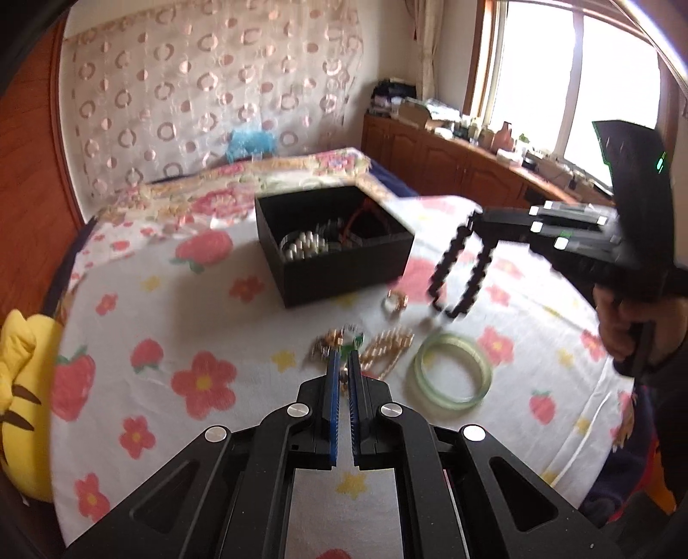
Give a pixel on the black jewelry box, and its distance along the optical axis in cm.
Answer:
(331, 254), 21.0 cm

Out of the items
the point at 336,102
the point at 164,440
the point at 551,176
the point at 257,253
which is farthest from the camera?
the point at 336,102

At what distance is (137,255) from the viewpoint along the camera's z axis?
0.883 feet

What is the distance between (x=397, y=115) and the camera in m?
1.656

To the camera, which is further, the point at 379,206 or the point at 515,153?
the point at 515,153

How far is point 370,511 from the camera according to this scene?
12.2 cm

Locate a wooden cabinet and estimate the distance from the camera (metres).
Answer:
[452,164], 1.381 metres

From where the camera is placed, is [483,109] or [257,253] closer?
[257,253]

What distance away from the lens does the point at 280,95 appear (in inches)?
60.93

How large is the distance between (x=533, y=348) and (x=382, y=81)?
2.345m

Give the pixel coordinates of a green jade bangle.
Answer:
(449,372)

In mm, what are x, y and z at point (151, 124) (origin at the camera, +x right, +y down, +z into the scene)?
(-1355, -1183, 1199)

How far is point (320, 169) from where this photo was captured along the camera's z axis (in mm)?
1257

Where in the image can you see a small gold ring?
(396, 301)

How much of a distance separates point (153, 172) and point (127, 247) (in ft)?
4.272

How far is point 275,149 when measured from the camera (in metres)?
1.780

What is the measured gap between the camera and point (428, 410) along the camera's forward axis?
0.582 ft

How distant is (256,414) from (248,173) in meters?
1.272

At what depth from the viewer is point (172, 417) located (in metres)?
0.148

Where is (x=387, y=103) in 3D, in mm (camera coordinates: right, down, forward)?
(357, -1532, 1731)

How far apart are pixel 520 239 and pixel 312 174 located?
1223 millimetres
